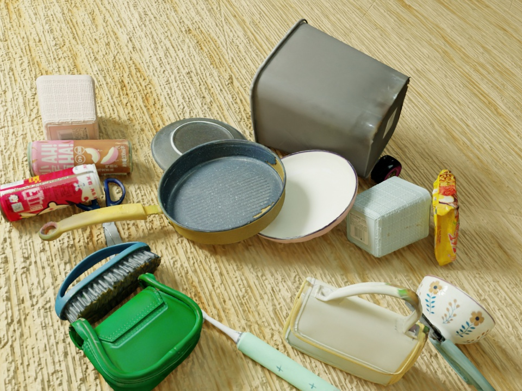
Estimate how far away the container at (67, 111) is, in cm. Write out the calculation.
Edge pixels: (67, 75), (67, 139)
Real size across the line of sight ≈ 10.7 cm
Apparent size = 139 - 75 = 64 px
Focal length ≈ 500 px
Distance = focal length * real size / apparent size = 500 * 10.7 / 64 = 83.6 cm
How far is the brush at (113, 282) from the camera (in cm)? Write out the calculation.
Edge pixels: (58, 317), (146, 243)
Real size across the line of sight ≈ 14.8 cm
Apparent size = sqrt((146 - 58)^2 + (317 - 243)^2) = 115 px
Distance = focal length * real size / apparent size = 500 * 14.8 / 115 = 64.3 cm
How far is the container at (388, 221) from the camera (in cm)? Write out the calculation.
Edge pixels: (346, 217), (429, 217)
Real size across the line of sight ≈ 13.4 cm
Apparent size = 429 - 346 = 83 px
Distance = focal length * real size / apparent size = 500 * 13.4 / 83 = 80.7 cm
